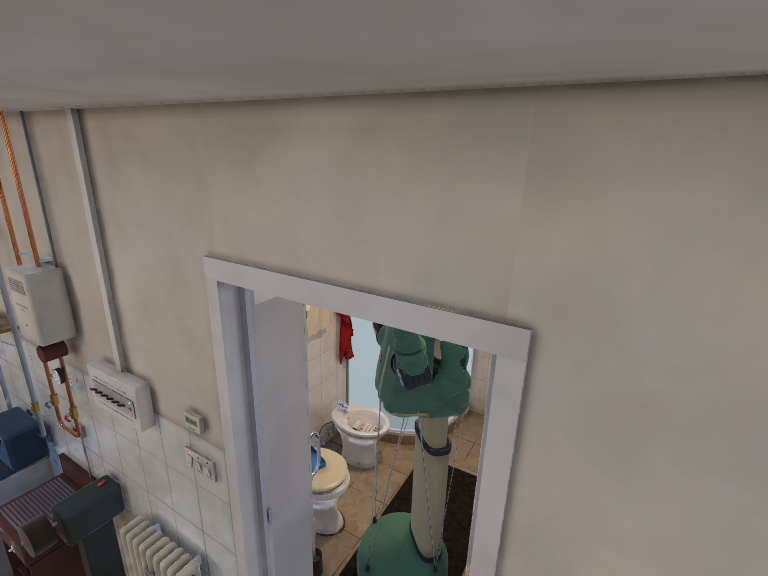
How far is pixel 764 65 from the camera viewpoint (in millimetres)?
490

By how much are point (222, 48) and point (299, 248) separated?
1.939ft

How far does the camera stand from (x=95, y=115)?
136.2 cm

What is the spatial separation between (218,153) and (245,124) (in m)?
0.13

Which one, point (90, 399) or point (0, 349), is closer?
point (90, 399)

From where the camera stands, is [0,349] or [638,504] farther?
[0,349]

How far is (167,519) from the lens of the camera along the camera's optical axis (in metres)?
1.89

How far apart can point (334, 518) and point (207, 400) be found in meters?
1.72

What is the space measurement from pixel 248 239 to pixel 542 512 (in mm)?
967

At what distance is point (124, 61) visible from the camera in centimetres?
57.4

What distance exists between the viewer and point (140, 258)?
144.4cm

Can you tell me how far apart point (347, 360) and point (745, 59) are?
10.847 feet

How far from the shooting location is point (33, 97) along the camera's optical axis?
108.3 centimetres

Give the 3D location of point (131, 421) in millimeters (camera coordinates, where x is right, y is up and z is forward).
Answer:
(-1019, -539, 1673)

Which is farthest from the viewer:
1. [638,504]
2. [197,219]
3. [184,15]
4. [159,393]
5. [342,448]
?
[342,448]

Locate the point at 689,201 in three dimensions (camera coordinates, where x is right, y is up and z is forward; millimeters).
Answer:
(454, 128, 616)

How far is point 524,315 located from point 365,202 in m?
0.41

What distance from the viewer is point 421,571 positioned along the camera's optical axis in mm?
2262

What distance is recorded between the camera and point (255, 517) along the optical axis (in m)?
1.59

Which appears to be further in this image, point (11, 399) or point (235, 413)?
point (11, 399)

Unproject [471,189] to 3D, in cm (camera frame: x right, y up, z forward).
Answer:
(16.5, 18.5, 78.0)

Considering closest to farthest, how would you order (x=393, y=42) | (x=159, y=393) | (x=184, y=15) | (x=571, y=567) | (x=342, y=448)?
(x=184, y=15) → (x=393, y=42) → (x=571, y=567) → (x=159, y=393) → (x=342, y=448)

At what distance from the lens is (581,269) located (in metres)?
0.72
